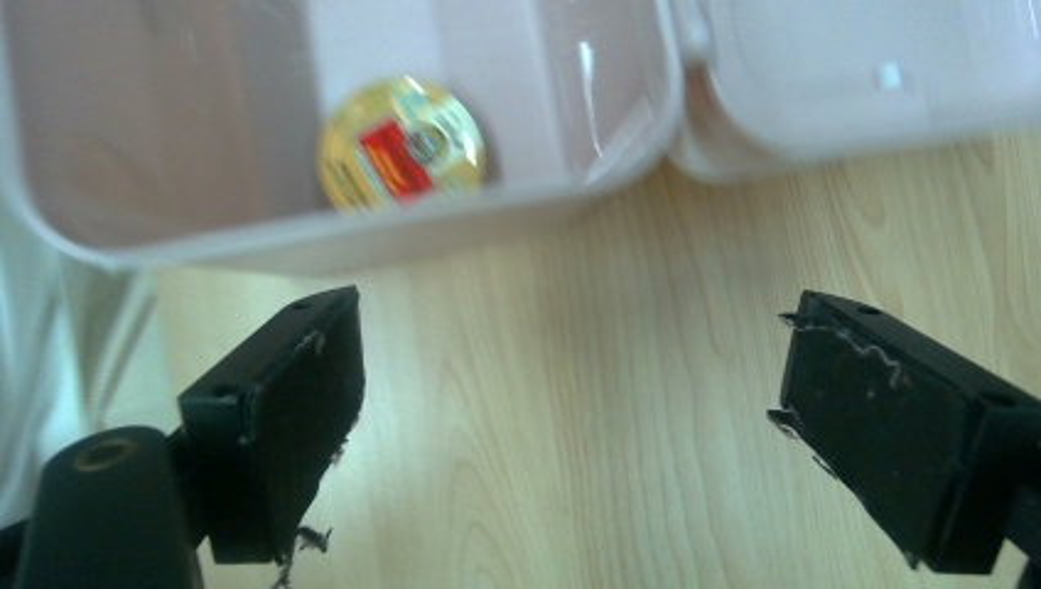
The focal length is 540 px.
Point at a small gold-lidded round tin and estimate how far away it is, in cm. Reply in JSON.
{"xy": [398, 143], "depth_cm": 24.2}
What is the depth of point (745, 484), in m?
0.258
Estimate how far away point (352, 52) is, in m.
0.250
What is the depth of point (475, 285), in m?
0.252
